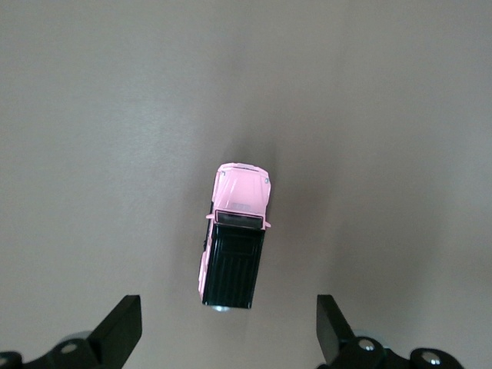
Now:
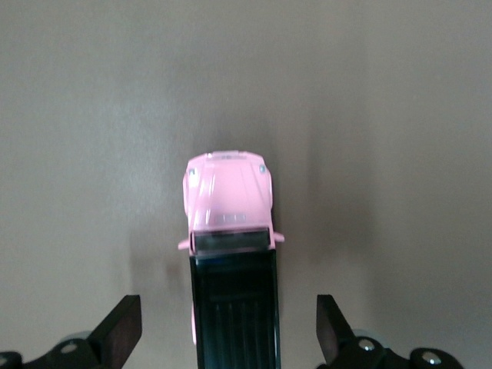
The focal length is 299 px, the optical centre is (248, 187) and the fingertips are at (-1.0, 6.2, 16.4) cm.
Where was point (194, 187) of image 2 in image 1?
[222, 183]
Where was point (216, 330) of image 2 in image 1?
[220, 270]
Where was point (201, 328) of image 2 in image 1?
[211, 267]
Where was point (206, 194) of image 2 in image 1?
[229, 189]
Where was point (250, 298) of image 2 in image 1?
[244, 256]
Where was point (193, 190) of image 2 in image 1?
[221, 184]
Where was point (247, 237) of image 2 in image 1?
[248, 220]
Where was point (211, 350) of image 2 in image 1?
[214, 282]
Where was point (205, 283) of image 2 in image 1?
[220, 241]
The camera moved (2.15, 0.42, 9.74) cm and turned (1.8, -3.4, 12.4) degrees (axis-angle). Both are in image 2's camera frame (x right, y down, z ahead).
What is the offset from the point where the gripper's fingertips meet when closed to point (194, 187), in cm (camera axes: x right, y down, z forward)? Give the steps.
Match in image 1: (222, 183)
Lens distortion: small
Without the rotation = (222, 183) rotated by (-1.8, 3.4, -12.4) degrees = (240, 196)
Disparity in x = 240 - 194 = 46 px
Pixels from centre = 240 - 248 = -8 px
Depth = (focal length * move right - pixels from centre * move ahead) / disparity = (299 * 2.15 - (-8) * 9.74) / 46 = (642.85 - (-77.92)) / 46 = 720.77 / 46 = 15.7 cm
Right of the camera = (x - centre x) * depth / focal length = (194 - 248) * 15.7 / 299 = -2.8 cm
Down from the camera = (y - centre y) * depth / focal length = (187 - 187) * 15.7 / 299 = 0.0 cm
From the fingertips = (right, down, depth) - fingertips = (-2.8, 0.0, 15.7) - (-1.0, 6.2, 16.4) = (-1.8, -6.2, -0.7) cm
Between the fingers? no
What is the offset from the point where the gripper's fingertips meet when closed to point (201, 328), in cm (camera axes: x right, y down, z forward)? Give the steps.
Match in image 1: (211, 267)
Lens distortion: small
Without the rotation = (211, 267) rotated by (-1.8, 3.4, -12.4) degrees = (248, 281)
Disparity in x = 248 - 201 = 47 px
Pixels from centre = 248 - 248 = 0 px
Depth = (focal length * move right - pixels from centre * move ahead) / disparity = (299 * 2.15 - 0 * 9.74) / 47 = (642.85 - 0) / 47 = 642.85 / 47 = 13.7 cm
Right of the camera = (x - centre x) * depth / focal length = (201 - 248) * 13.7 / 299 = -2.2 cm
Down from the camera = (y - centre y) * depth / focal length = (328 - 187) * 13.7 / 299 = 6.5 cm
From the fingertips = (right, down, depth) - fingertips = (-2.2, 6.5, 13.7) - (-1.0, 6.2, 16.4) = (-1.2, 0.3, -2.7) cm
Between the fingers? maybe
